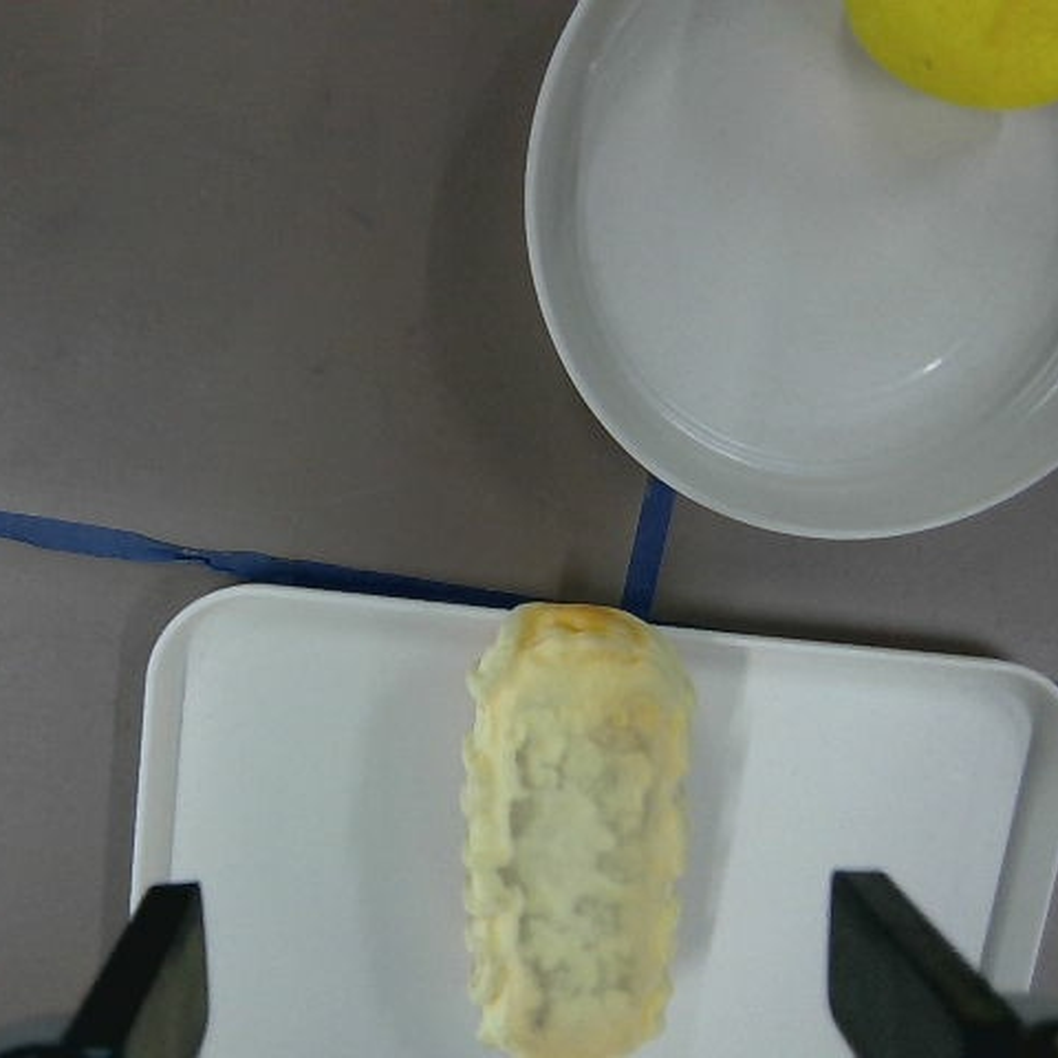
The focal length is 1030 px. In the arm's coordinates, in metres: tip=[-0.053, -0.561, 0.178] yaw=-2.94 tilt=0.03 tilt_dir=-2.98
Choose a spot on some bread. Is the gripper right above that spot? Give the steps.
Bread: pixel (585, 695)
Spot straight below the gripper: (458, 645)
Error right in the image ≈ 0.034 m
Error up in the image ≈ -0.006 m
Image right, in the arm's axes = (cos(yaw), sin(yaw)) = (cos(-2.94), sin(-2.94)) = (-0.980, -0.200)
Image up, in the arm's axes = (-sin(yaw), cos(yaw)) = (0.200, -0.980)
Move = error right * image right + error up * image up = 0.034 * (-0.980, -0.200) + (-0.006) * (0.200, -0.980) = (-0.035, -0.001) m
Goal = tip + move = (-0.053, -0.561) + (-0.035, -0.001) = (-0.088, -0.562) m
Distance to move = sqrt((-0.035)^2 + (-0.001)^2) = 0.035 m
Lined up (within 0.02 m)? 0.035 >= 0.02, so no
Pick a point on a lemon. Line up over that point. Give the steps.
Lemon: pixel (975, 54)
Spot straight below the gripper: (458, 645)
Error right in the image ≈ 0.137 m
Error up in the image ≈ 0.165 m
Image right, in the arm's axes = (cos(yaw), sin(yaw)) = (cos(-2.94), sin(-2.94)) = (-0.980, -0.200)
Image up, in the arm's axes = (-sin(yaw), cos(yaw)) = (0.200, -0.980)
Move = error right * image right + error up * image up = 0.137 * (-0.980, -0.200) + 0.165 * (0.200, -0.980) = (-0.101, -0.189) m
Goal = tip + move = (-0.053, -0.561) + (-0.101, -0.189) = (-0.154, -0.750) m
Distance to move = sqrt((-0.101)^2 + (-0.189)^2) = 0.214 m
Already lined up (within 0.02 m)? 0.214 >= 0.02, so no
